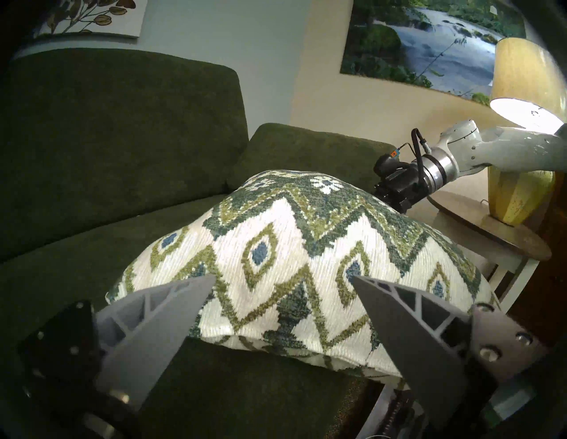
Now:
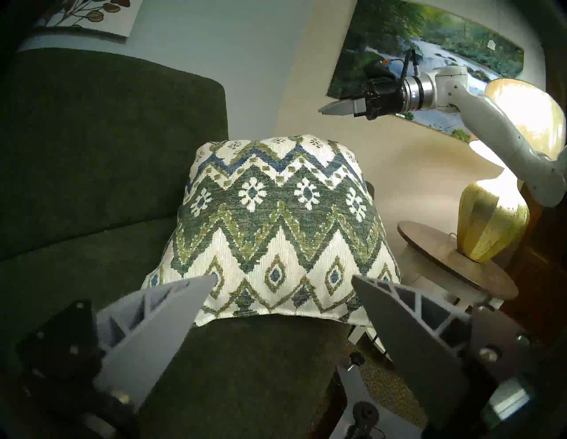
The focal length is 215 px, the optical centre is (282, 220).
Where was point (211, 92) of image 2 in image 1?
[225, 76]
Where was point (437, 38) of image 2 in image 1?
[442, 6]
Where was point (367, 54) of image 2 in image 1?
[376, 27]
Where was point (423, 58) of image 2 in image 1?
[432, 25]
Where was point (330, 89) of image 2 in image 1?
[343, 65]
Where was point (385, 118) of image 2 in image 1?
[403, 90]
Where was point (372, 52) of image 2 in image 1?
[380, 25]
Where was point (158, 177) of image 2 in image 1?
[183, 160]
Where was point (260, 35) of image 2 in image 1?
[265, 20]
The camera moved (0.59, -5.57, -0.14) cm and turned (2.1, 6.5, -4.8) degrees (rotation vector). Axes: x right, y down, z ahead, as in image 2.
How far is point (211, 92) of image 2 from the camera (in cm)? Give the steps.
Match in image 1: (225, 76)
Lens distortion: too large to triangulate
Depth ≈ 69.9 cm
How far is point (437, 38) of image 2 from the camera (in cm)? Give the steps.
Match in image 1: (442, 6)
Lens distortion: too large to triangulate
Depth ≈ 102.1 cm
